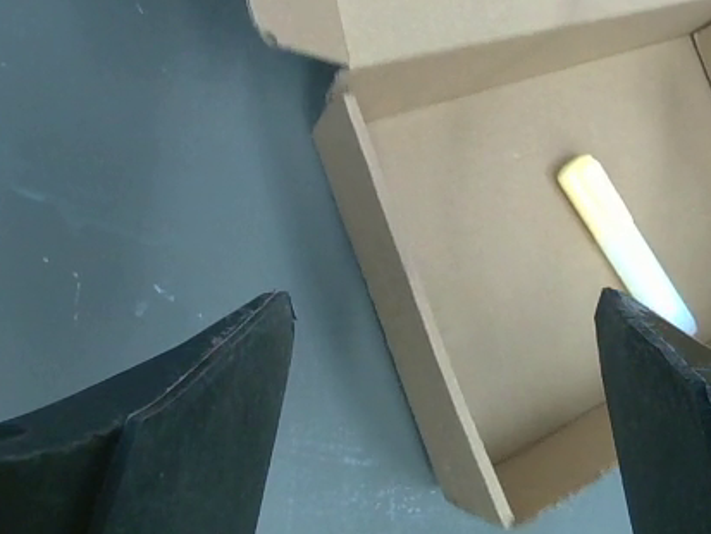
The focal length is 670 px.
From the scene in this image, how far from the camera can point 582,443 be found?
0.318 m

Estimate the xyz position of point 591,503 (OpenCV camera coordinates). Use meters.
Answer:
(0.125, 0.126, 0.353)

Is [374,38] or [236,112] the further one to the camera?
[236,112]

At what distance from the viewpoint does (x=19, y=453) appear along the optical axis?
0.067m

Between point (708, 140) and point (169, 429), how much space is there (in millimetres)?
392

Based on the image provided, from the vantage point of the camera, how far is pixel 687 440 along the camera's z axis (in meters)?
0.091

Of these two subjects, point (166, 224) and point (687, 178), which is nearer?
point (166, 224)

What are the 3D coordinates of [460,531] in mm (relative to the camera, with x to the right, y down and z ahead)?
(51, 127, 328)

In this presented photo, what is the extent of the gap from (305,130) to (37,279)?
0.416 feet

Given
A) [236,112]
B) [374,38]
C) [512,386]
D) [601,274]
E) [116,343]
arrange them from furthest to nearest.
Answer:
[601,274] > [512,386] > [236,112] > [116,343] > [374,38]

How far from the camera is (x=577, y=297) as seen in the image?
1.162 feet

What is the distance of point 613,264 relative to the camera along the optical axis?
357mm

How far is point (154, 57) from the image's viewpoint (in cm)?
29.5

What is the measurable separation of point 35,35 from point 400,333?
0.631 ft

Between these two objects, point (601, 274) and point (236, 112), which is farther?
point (601, 274)

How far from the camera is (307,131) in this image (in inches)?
12.40

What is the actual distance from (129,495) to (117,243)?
0.220m

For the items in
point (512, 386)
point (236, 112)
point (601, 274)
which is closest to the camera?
point (236, 112)

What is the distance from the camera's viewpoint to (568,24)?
0.926 feet

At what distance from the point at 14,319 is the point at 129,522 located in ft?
0.717

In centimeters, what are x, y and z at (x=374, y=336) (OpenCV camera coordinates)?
(0.9, 3.2, 32.0)

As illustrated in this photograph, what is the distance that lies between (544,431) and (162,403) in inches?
11.27

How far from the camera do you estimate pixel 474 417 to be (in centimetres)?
32.9
